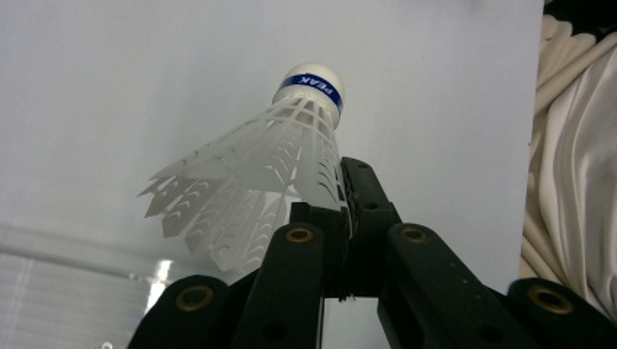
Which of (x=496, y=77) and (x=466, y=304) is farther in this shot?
(x=496, y=77)

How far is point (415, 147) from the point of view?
0.27 metres

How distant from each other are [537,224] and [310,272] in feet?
1.12

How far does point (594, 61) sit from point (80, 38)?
0.51 metres

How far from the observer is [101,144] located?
26.1 centimetres

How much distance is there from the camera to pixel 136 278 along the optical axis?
0.810 ft

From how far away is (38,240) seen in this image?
0.25m

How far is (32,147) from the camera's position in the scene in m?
0.26

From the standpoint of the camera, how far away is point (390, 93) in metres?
0.28

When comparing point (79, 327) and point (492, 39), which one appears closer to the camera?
point (79, 327)

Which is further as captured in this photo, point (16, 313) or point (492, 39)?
point (492, 39)

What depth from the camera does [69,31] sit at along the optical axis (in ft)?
0.90

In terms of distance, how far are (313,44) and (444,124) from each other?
5.30 inches

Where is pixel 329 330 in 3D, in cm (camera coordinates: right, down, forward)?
(1.6, 12.2, 24.6)

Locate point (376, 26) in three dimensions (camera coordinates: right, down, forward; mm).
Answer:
(61, -134, 284)

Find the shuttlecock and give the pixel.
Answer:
(277, 156)

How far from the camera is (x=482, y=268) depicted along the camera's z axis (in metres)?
0.26

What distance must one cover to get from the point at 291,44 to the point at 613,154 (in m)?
0.31
